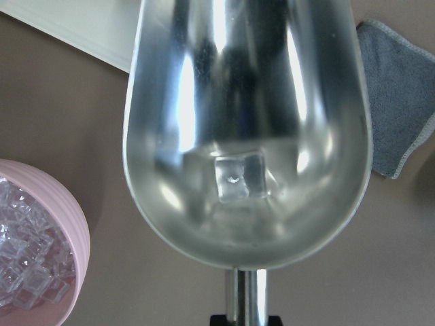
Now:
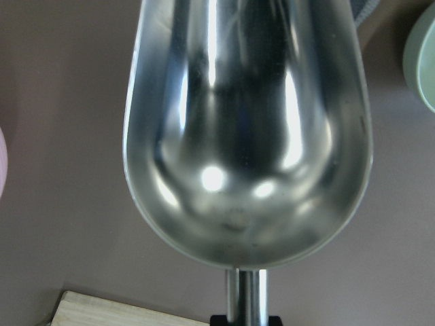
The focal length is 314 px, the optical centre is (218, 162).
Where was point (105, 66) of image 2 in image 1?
hidden
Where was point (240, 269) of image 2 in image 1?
moved
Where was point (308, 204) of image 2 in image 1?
moved
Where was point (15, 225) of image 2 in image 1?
[83, 304]
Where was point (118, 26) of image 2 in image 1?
hidden
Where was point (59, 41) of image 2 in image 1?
hidden
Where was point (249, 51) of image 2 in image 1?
moved
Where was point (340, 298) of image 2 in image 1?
out of view
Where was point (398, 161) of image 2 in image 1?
out of view
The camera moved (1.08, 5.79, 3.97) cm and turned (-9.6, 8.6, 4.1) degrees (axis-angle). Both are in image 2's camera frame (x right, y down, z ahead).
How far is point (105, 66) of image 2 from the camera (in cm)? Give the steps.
In image 1: hidden, so can't triangulate
Depth ≈ 31.0 cm
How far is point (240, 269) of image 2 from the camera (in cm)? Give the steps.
In image 1: it moved, so can't triangulate
Depth ≈ 12.3 cm
